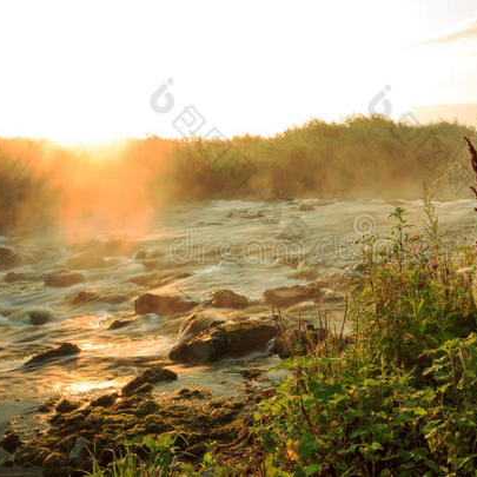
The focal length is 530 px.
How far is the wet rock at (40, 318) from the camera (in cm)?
763.3
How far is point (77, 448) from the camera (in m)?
3.331
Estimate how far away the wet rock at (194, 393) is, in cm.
418.4
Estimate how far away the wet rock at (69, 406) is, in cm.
394.1
